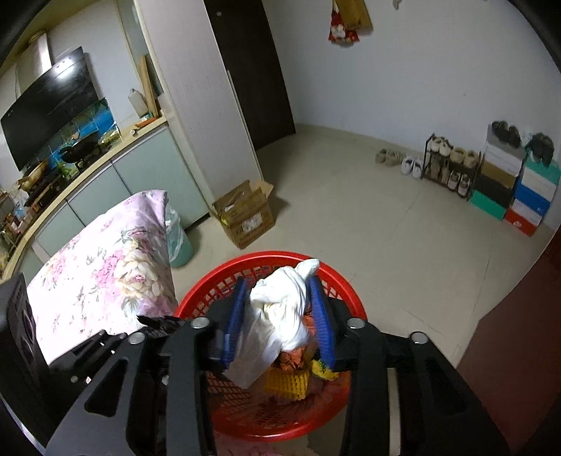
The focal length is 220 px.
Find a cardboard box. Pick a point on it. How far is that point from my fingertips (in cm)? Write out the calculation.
Where the fingertips would meet: pixel (280, 289), depth ≈ 12.9 cm
Cardboard box: pixel (244, 214), depth ≈ 110.1 cm
Ahead = object depth − fingertip depth = 110.1 − 12.9 = 97.2 cm
Right of the fingertips ≈ -17.8 cm
Down from the fingertips ≈ -11.8 cm
Total distance = √(ahead² + right² + down²) = √(97.2² + (-17.8)² + (-11.8)²) = 99.5 cm
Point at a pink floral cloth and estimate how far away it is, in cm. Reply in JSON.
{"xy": [109, 276], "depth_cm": 25.9}
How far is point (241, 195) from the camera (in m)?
1.158
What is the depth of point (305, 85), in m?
1.780
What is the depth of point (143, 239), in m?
0.334
